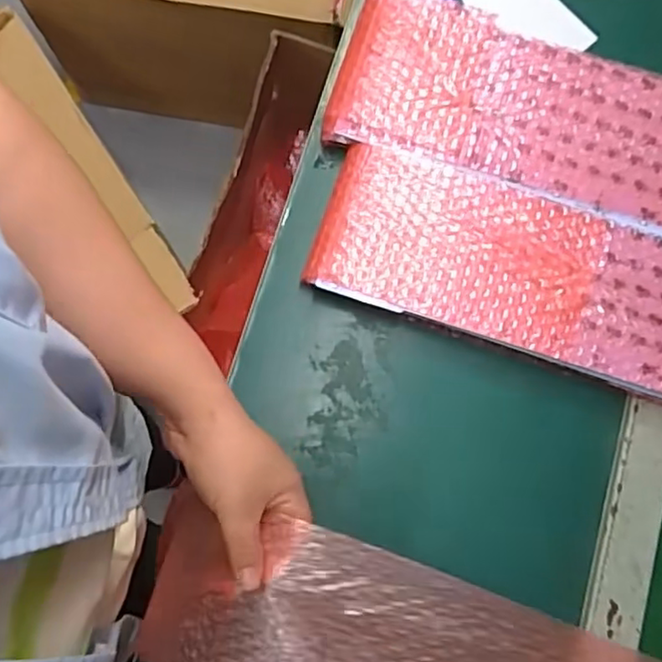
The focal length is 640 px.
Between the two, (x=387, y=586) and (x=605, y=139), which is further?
(x=605, y=139)

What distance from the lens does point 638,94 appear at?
50.5 centimetres

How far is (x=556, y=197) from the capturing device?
0.498 m

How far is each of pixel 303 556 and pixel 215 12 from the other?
34.42 inches

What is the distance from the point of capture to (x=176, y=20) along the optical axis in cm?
102.8

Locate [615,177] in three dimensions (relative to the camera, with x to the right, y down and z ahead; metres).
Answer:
(0.223, -0.120, 0.505)

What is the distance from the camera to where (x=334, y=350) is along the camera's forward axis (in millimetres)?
500

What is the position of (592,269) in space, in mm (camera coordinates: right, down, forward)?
(197, -46, 485)

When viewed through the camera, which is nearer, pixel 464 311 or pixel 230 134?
pixel 464 311

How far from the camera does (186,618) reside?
0.410m

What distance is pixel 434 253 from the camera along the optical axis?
48.2 cm

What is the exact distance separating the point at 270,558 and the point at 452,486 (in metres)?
0.194

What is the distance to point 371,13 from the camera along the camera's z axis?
51.8 centimetres

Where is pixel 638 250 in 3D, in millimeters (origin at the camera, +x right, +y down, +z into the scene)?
(235, -61, 490)

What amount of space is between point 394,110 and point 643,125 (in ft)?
0.638

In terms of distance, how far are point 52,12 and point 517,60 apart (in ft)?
2.851

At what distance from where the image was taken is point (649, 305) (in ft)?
1.590

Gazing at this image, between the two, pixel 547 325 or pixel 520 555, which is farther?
pixel 520 555

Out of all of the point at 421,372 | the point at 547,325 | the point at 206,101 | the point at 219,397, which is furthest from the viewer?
the point at 206,101

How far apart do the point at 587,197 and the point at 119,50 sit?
943 millimetres

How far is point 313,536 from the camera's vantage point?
16.09 inches

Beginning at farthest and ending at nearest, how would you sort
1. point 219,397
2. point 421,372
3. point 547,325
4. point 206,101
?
point 206,101, point 421,372, point 547,325, point 219,397

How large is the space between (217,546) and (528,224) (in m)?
0.326
